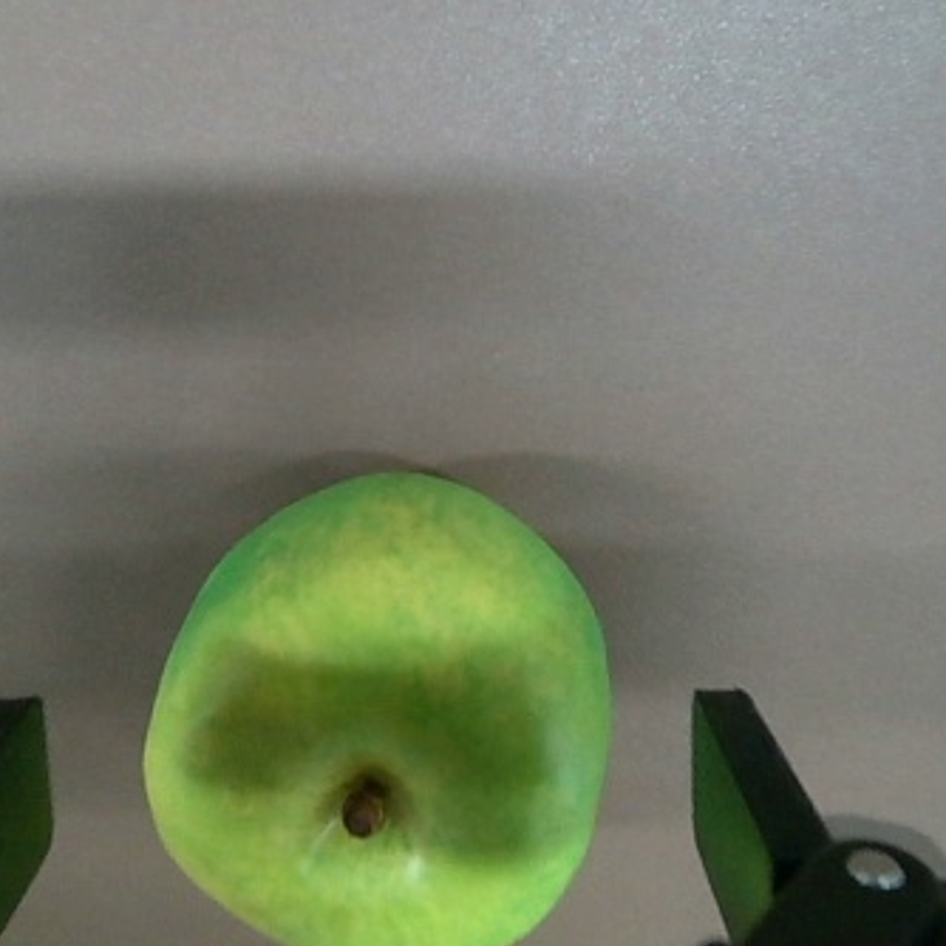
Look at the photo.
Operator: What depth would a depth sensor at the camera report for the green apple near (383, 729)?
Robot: around 6.4 inches
